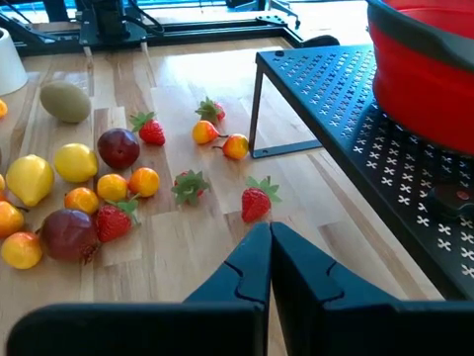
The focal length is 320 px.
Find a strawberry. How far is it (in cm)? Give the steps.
Pixel: (148, 128)
Endpoints: (142, 113), (152, 143)
Size in the image = √((152 − 142)² + (143 − 113)²) = 32 px
Physical size ≈ 4.3 cm
Distance = focal length × physical size ÷ size in the image = 320 × 4.3 ÷ 32 = 43.0 cm
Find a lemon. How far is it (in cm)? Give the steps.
Pixel: (75, 157)
Endpoints: (54, 163), (97, 163)
Size in the image = 97 − 54 = 43 px
Physical size ≈ 4.5 cm
Distance = focal length × physical size ÷ size in the image = 320 × 4.5 ÷ 43 = 33.5 cm
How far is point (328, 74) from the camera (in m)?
0.30
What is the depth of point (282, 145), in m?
0.44
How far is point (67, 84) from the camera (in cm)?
43.3
